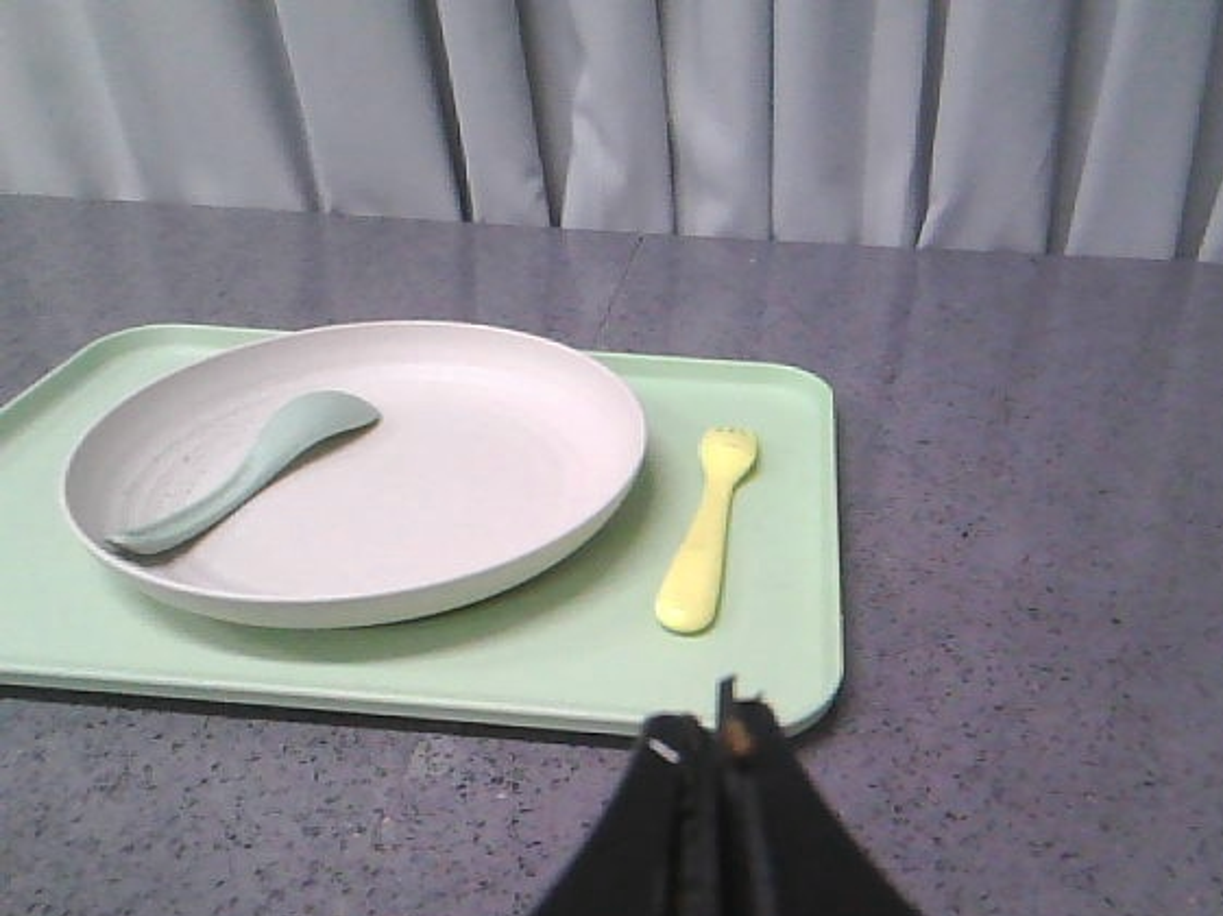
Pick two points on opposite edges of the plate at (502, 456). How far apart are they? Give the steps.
Actual size ≈ 21.5 cm
Edges: (64, 501), (643, 448)
Size in the image = √((643 - 64)² + (501 - 448)²) = 581 px
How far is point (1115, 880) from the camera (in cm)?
30.2
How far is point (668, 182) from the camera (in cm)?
75.3
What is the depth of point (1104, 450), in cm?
51.0
